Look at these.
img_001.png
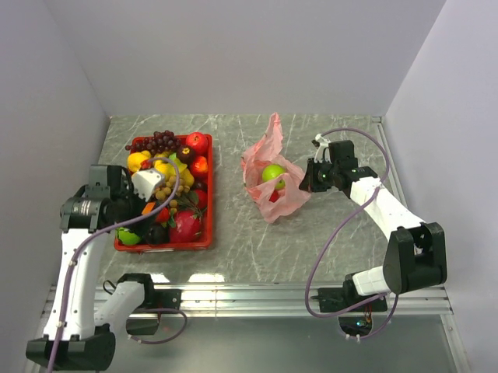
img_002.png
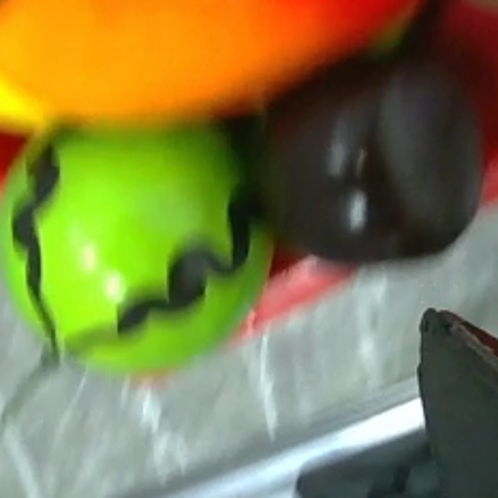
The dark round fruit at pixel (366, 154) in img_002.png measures 2.4 inches across.
